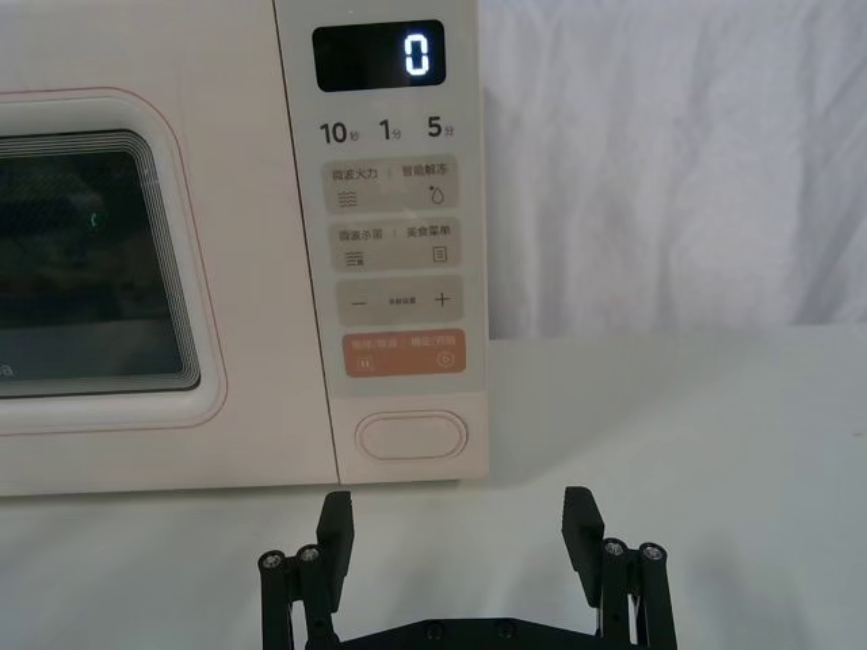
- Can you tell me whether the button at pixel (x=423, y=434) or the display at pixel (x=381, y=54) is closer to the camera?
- The nearer one is the display.
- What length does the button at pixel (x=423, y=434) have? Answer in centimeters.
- Maybe 5.6 cm.
